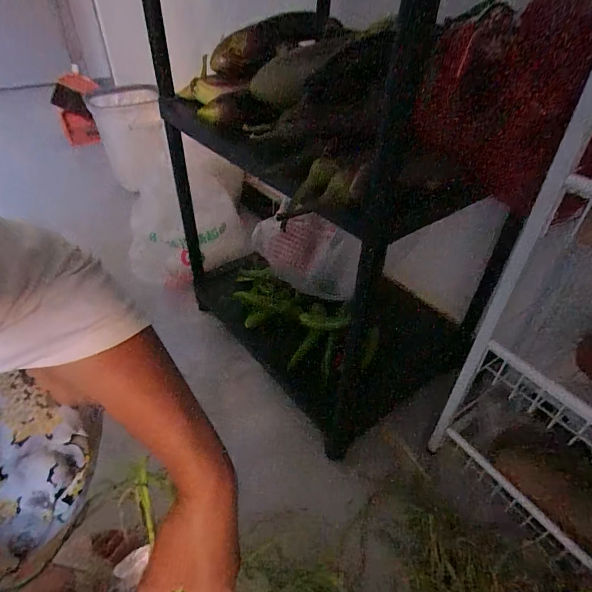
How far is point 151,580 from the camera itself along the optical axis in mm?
280

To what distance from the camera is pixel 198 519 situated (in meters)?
0.28

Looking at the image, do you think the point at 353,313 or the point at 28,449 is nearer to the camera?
the point at 28,449

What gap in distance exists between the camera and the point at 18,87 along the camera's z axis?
6.279 feet

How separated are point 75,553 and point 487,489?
59.1 cm

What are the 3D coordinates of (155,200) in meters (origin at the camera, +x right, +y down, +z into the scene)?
(-0.485, -0.328, 1.356)

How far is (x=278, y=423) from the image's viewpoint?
0.73m

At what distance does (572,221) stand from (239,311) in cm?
63.6

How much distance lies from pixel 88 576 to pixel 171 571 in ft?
1.09

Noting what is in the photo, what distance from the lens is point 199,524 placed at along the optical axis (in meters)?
0.28

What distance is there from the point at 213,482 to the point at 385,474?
18.24 inches

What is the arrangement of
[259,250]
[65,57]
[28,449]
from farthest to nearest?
[65,57] → [259,250] → [28,449]

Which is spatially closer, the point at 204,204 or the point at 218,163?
the point at 218,163

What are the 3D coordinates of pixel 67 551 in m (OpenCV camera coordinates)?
(-0.299, 0.334, 0.513)

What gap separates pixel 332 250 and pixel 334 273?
49 mm

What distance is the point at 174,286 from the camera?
935 millimetres

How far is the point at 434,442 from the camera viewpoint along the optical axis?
671 millimetres

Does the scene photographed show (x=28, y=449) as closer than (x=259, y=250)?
Yes

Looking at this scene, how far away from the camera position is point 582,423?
0.42 metres

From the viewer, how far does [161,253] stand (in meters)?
0.93

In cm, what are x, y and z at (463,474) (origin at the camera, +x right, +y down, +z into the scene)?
(26.8, 28.6, 62.8)

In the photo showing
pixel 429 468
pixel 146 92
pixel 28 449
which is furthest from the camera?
pixel 146 92

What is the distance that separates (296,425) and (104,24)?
6.735 feet
